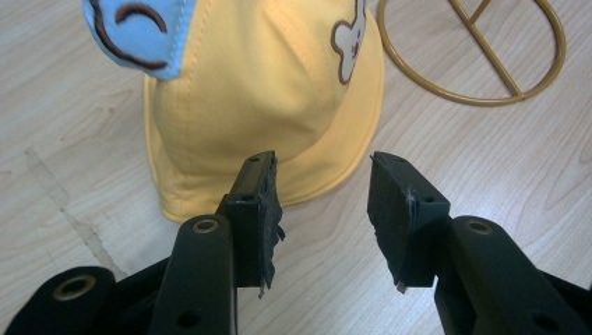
1. Depth of the spot at (293, 198) from the viewer? Tell me briefly.
Somewhere near 20.4cm.
2. which one closer to camera, the spot at (56, 67) or the spot at (550, 221)? Answer in a sentence.
The spot at (550, 221) is nearer.
3. Please tell me the depth of the spot at (291, 170) as seen from the camera. Answer in a sentence.
The spot at (291, 170) sits about 18.9cm away.
